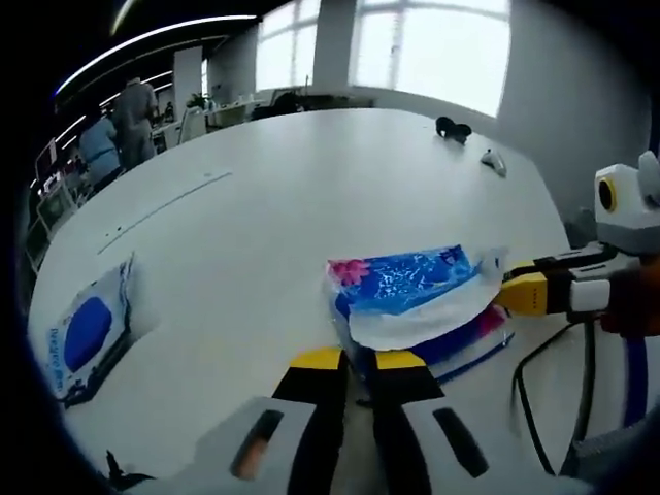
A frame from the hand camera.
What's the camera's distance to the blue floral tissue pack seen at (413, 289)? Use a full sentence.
The distance from the camera to the blue floral tissue pack seen at (413, 289) is 14.5 cm.
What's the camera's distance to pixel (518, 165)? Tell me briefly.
The distance from the camera to pixel (518, 165) is 66.5 cm.
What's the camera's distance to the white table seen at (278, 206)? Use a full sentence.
The distance from the camera to the white table seen at (278, 206) is 25.1 cm.
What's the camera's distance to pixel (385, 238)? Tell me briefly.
The distance from the camera to pixel (385, 238) is 22.0 cm.
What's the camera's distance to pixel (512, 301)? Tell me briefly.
The distance from the camera to pixel (512, 301) is 12.5 cm.
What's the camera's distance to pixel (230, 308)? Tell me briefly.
The distance from the camera to pixel (230, 308) is 14.7 cm.
